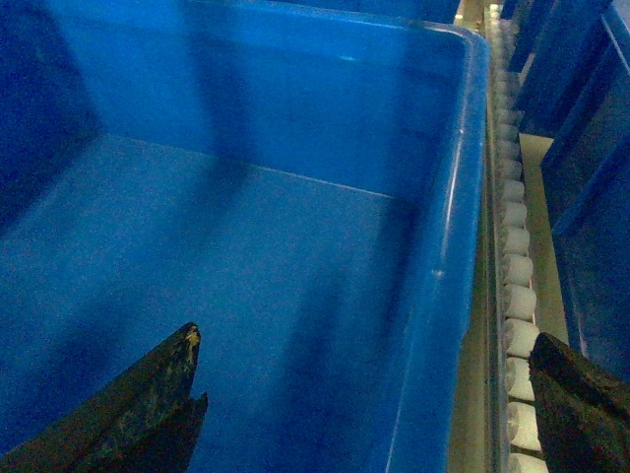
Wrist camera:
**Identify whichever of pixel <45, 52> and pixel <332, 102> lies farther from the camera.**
pixel <45, 52>

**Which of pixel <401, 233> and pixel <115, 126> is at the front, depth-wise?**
pixel <401, 233>

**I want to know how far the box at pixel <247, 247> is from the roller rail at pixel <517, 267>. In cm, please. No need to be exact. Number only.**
24

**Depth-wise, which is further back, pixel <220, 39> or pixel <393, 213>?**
pixel <393, 213>

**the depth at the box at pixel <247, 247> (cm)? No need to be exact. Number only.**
34

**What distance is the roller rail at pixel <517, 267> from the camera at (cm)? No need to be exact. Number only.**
36

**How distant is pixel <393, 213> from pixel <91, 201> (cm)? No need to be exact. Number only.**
29

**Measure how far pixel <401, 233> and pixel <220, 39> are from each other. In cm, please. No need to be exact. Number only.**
21

